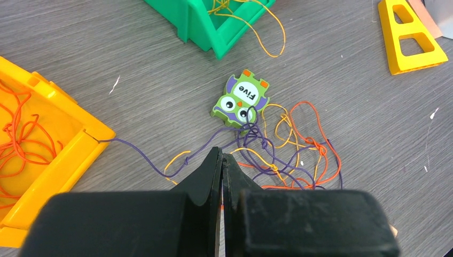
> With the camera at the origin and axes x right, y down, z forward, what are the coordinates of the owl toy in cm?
2.1, -4.4, 27.2
